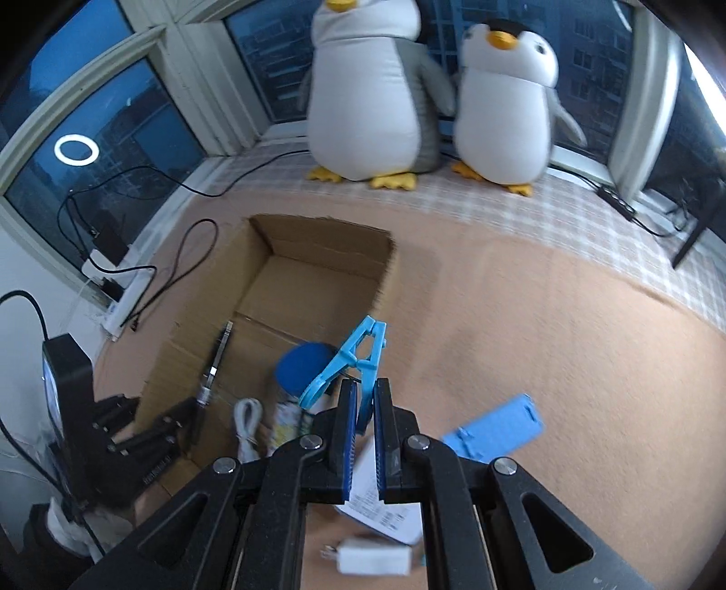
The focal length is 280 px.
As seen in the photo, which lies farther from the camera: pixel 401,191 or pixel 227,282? pixel 401,191
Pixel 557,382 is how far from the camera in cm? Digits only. 19.0
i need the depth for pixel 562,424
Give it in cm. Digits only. 17.4
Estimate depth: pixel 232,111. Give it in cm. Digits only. 40.4
